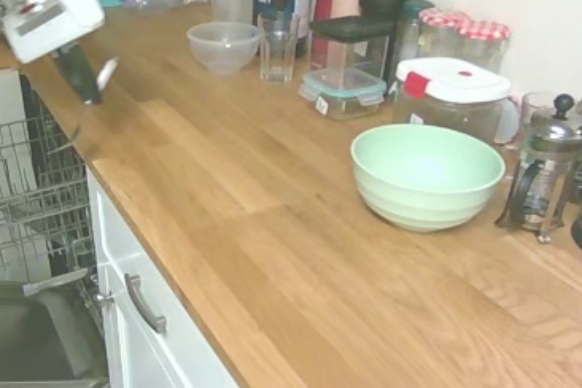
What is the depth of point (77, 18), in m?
0.858
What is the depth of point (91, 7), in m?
0.868
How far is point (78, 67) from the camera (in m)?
0.938
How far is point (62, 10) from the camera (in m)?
0.871
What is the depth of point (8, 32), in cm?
97.7
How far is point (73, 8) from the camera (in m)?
0.851
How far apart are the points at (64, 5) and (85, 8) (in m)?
0.029
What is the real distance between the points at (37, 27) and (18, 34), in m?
0.059
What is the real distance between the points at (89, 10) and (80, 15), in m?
0.018
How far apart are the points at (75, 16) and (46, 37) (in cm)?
9.0
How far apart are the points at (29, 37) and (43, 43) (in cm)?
3.1
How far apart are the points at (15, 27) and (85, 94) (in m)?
0.152
